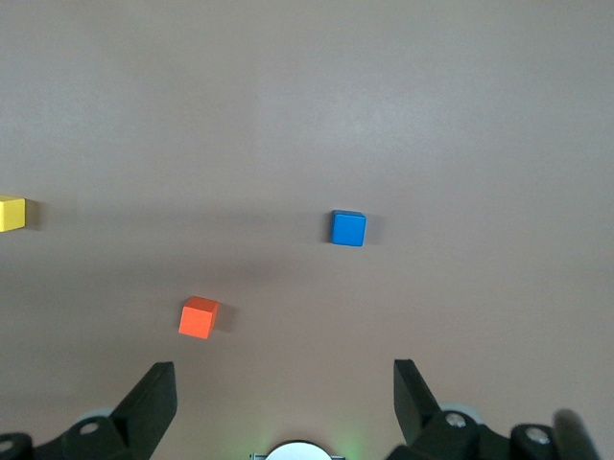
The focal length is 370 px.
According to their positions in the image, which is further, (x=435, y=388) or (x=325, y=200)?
(x=435, y=388)

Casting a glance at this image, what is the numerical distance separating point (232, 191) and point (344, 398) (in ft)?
1.446

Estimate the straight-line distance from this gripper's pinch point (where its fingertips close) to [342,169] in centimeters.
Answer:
49.2

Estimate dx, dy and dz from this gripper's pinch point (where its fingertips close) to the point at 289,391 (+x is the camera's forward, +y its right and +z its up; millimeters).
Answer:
(538, -27, -244)

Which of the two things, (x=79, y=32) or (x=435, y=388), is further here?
(x=435, y=388)

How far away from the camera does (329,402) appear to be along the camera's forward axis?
27.81 inches

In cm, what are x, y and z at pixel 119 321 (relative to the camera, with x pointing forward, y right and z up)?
(67.2, -34.6, -16.4)

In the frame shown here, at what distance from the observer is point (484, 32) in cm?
58.0

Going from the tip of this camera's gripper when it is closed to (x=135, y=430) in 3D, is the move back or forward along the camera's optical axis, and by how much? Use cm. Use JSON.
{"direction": "back", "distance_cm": 4.8}

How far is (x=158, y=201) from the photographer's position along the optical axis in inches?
24.81

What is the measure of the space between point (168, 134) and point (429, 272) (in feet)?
1.654

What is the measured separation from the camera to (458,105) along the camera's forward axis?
0.603 meters

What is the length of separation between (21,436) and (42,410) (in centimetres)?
80.3

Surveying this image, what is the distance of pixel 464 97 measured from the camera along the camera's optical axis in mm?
600

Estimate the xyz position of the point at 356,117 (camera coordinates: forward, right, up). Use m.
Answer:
(0.606, 0.077, 0.187)

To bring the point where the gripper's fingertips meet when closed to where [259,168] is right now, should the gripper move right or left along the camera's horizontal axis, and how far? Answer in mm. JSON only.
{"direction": "left", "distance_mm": 73}

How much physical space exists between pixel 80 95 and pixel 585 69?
0.816 metres

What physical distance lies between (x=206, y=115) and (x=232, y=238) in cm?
20.8

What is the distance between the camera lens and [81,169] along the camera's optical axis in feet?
2.026

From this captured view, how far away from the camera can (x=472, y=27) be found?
57.9 centimetres

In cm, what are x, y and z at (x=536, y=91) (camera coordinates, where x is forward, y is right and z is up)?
(59.8, 37.0, 22.8)

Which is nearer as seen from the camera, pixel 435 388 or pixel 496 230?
pixel 496 230

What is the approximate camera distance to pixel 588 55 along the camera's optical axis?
58.7 centimetres

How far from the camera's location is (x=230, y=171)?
2.040 ft

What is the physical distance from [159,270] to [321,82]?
424mm
